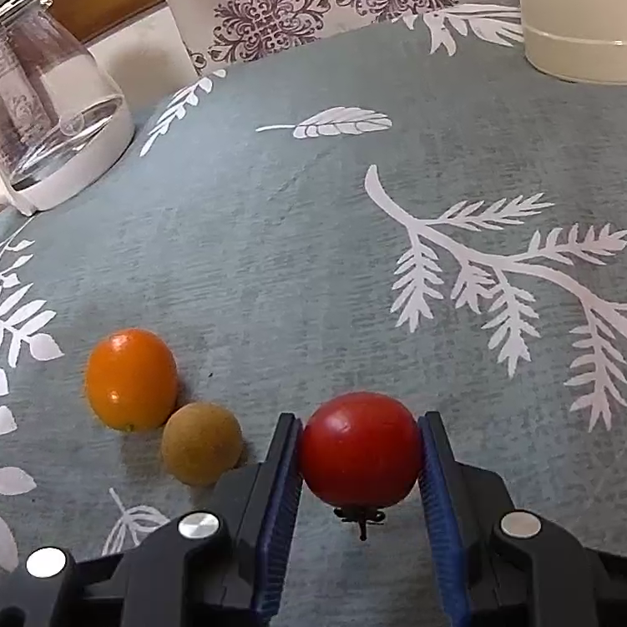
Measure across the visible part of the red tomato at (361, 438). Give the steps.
Physical size ≈ 2.7 cm
Edge pixels: (361, 391), (361, 511)
Size in the image = 511 - 391 = 120 px
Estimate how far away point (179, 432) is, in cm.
15.4
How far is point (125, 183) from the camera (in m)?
0.370
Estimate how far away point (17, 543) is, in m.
0.161
